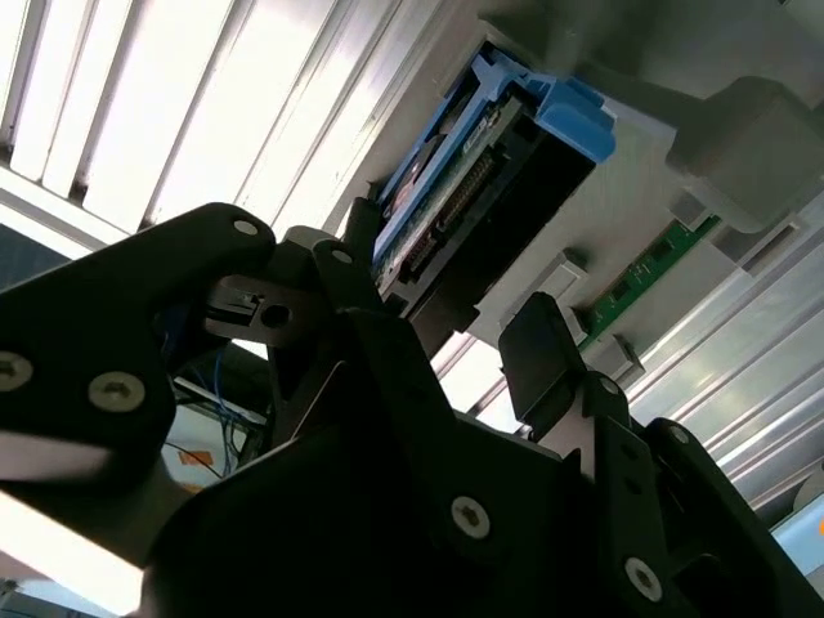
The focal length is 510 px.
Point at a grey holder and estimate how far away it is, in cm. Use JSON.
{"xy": [734, 128], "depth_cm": 11.8}
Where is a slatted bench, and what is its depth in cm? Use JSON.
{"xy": [168, 116], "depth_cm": 25.9}
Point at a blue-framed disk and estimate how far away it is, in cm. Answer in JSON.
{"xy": [464, 206], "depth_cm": 11.9}
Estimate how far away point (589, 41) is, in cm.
23.2
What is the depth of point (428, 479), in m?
0.066
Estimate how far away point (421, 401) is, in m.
0.079
